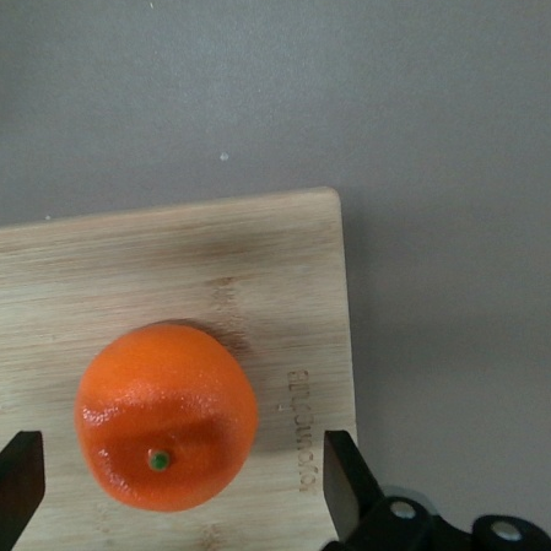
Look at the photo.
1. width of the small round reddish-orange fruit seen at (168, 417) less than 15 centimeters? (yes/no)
Yes
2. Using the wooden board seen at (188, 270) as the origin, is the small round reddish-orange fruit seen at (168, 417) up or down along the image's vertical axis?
Down
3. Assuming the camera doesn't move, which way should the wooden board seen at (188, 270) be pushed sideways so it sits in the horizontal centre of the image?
Right
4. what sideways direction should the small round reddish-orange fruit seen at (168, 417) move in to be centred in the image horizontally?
Right
